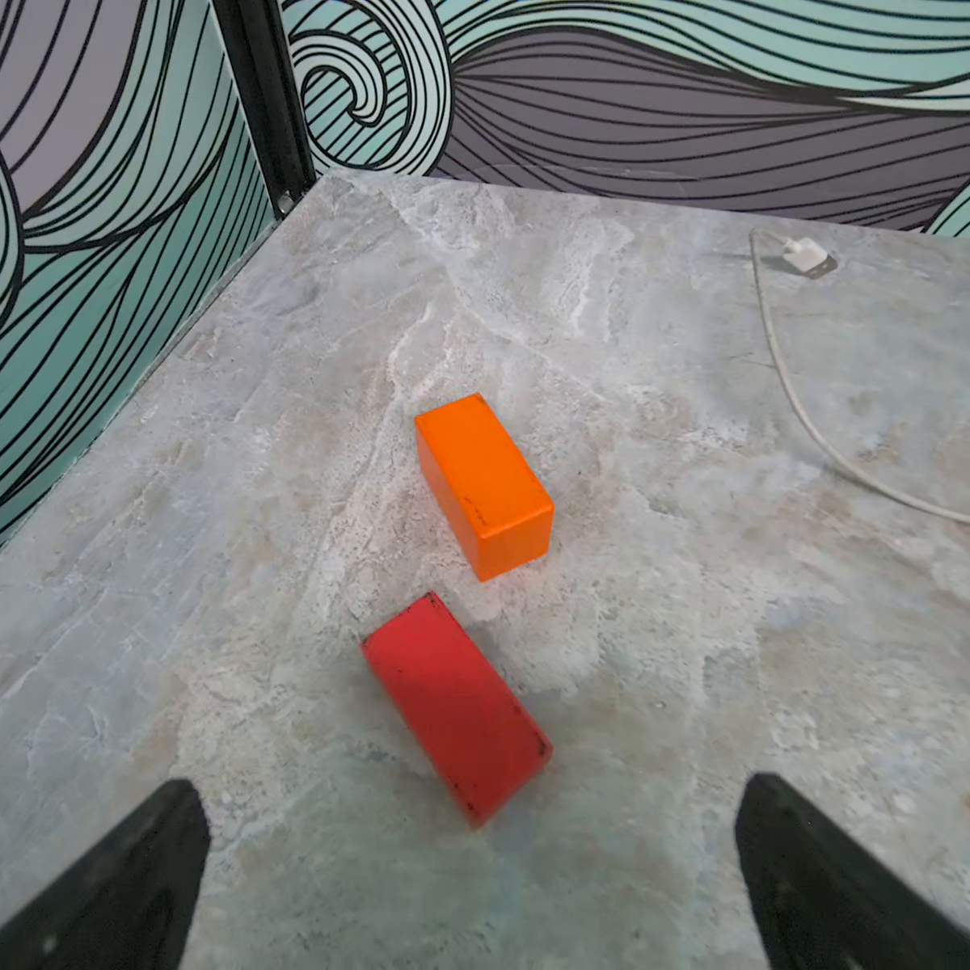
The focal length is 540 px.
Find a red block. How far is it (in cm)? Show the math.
Location: (480, 735)
Edges: (392, 620), (516, 791)
Size in pixels = √((516 − 392)² + (791 − 620)²) = 211 px
Physical size ≈ 6.1 cm
Depth = focal length × physical size / size in pixels = 540 × 6.1 / 211 = 15.6 cm
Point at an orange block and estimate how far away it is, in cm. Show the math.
Location: (491, 496)
Edges: (445, 405), (526, 562)
Size in pixels = √((526 − 445)² + (562 − 405)²) = 177 px
Physical size ≈ 6.4 cm
Depth = focal length × physical size / size in pixels = 540 × 6.4 / 177 = 19.5 cm
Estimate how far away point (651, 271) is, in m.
0.315
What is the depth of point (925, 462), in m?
0.228
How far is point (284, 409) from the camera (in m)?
0.261
